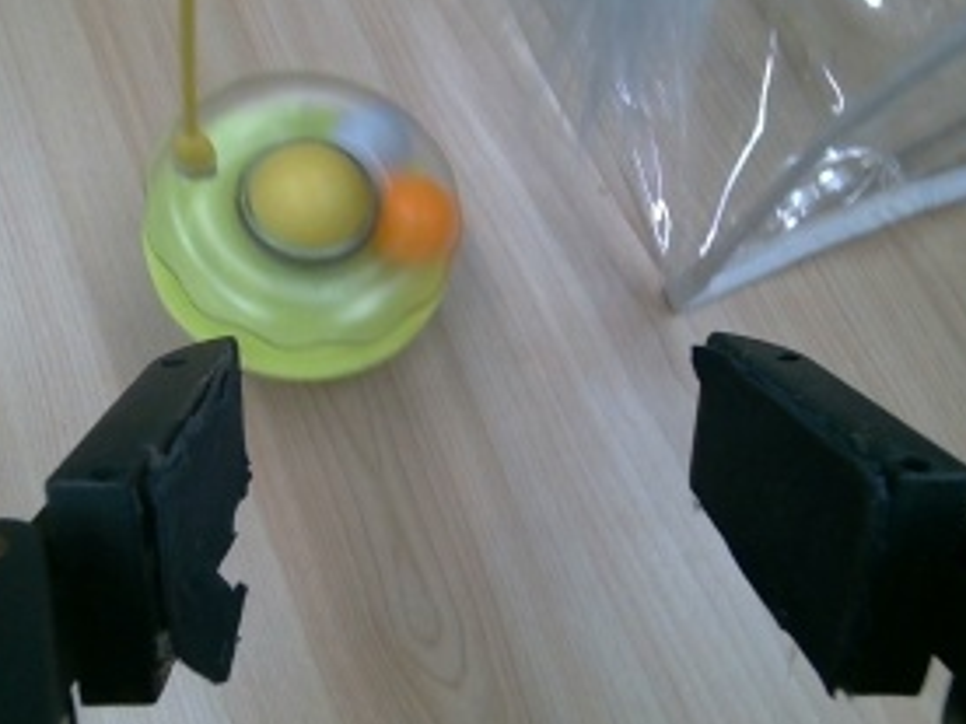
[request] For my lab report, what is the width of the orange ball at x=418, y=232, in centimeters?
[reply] The orange ball at x=418, y=232: about 2.3 cm.
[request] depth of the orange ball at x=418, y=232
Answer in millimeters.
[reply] About 203 mm.
